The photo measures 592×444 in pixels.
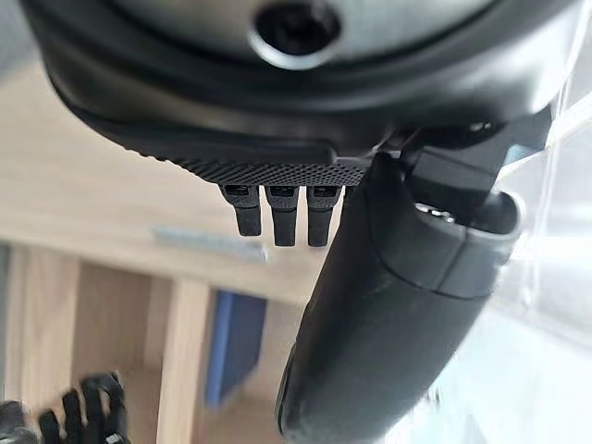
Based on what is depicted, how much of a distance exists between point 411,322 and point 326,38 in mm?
58

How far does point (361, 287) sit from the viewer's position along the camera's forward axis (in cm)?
6.2

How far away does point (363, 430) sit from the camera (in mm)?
80

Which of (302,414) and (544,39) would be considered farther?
(302,414)

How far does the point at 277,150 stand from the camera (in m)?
0.06

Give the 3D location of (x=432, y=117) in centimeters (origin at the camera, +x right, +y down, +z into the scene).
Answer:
(2.3, -2.1, 5.3)

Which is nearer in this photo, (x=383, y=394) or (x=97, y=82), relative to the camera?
(x=97, y=82)

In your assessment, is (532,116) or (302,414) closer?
(532,116)

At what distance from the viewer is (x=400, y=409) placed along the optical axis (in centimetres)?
7.6

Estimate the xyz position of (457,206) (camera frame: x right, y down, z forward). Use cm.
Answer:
(3.1, -0.5, 6.0)

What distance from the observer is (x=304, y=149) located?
6.1cm

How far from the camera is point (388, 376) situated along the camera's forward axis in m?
0.07

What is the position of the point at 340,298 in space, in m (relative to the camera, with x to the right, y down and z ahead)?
(0.007, 0.016, 0.067)

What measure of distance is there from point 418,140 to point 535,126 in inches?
0.85

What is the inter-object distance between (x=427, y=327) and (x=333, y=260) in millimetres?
26

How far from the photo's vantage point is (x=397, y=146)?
0.200 ft

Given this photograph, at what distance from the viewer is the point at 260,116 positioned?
0.05 meters

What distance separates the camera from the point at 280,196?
0.479 feet

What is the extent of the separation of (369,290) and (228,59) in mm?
52

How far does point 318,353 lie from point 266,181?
62 mm
